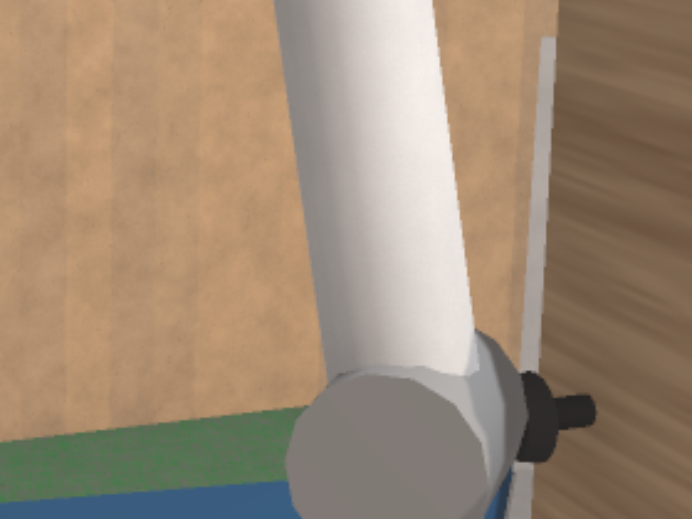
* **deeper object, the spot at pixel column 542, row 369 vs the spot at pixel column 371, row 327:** spot at pixel column 542, row 369
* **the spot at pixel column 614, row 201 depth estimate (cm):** 57.4
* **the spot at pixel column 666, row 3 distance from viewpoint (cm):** 54.2
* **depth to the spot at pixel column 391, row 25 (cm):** 49.3
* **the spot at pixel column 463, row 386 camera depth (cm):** 51.0
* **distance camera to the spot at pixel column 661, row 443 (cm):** 56.3
